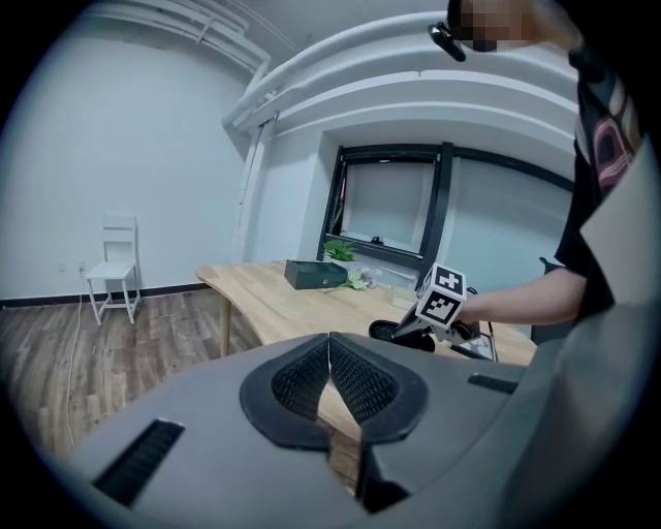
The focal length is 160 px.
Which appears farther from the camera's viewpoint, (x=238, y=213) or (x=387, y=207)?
(x=238, y=213)

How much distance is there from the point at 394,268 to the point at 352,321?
848mm

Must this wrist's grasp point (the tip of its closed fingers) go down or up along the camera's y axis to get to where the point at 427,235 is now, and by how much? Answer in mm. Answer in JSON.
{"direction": "up", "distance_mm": 231}

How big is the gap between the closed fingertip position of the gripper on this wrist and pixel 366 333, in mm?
323

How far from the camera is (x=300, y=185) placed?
4.101 ft

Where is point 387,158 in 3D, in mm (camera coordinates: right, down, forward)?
(482, -833, 1093)

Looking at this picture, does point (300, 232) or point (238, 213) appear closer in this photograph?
point (300, 232)

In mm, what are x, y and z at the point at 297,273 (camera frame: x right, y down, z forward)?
(-114, 47, 568)

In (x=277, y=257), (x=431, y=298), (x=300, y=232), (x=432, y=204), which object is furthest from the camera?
(x=277, y=257)

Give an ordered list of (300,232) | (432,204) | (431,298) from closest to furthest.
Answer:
(431,298) < (432,204) < (300,232)

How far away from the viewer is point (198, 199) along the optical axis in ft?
4.293

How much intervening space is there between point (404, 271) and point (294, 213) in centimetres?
100.3

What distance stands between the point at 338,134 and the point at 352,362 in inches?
60.17

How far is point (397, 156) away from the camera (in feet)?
3.405

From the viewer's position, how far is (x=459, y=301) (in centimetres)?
19.9

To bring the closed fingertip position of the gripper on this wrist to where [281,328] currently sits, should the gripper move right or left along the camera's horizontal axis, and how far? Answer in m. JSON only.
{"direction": "left", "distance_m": 0.120}

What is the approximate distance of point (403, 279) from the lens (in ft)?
3.662

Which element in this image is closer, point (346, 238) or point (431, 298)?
point (431, 298)

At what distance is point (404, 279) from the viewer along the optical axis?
1.111m

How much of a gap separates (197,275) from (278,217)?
1.040m

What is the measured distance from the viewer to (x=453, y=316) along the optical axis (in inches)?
8.23

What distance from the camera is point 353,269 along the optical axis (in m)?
0.750

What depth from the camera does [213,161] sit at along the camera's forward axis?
1.295 metres

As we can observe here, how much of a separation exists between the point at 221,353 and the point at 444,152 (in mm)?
1889

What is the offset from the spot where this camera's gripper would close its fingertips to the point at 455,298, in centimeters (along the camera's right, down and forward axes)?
(19.2, 0.6, 9.1)

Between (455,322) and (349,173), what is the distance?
1552mm

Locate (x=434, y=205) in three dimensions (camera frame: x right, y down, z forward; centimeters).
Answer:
(73.1, -38.5, 92.6)
